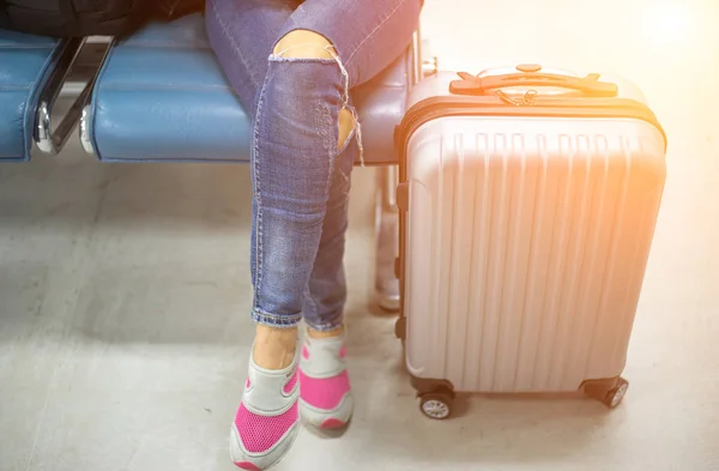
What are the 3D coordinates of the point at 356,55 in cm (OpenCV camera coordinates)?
(0, -26, 115)

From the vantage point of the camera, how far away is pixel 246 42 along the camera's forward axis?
1236 mm

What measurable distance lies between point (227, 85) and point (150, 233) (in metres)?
0.52

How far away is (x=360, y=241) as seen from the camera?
1702mm

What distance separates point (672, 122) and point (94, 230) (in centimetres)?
137

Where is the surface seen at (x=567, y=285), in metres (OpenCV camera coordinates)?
(0.31, 0.07, 1.19)

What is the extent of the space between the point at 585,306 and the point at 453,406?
0.30 m

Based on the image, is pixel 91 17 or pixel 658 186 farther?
pixel 91 17

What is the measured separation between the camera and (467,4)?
2.32 metres

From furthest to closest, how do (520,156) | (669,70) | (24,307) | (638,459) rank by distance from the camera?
(669,70), (24,307), (638,459), (520,156)

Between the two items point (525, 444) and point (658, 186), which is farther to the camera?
point (525, 444)

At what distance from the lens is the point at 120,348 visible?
1480 mm

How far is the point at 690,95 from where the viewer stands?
2.01 metres

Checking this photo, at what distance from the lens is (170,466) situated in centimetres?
129

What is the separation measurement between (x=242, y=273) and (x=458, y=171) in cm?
68

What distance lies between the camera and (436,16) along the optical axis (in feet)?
7.47

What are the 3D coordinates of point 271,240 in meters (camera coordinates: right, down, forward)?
(-0.12, 0.01, 1.09)

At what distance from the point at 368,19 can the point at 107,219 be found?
2.83 ft

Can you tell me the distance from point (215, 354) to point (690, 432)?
84 cm

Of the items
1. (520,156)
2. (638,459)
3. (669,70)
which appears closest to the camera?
(520,156)

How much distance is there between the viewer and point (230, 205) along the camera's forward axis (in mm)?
1788

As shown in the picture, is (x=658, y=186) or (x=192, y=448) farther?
(x=192, y=448)

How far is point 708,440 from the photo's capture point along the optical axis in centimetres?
131
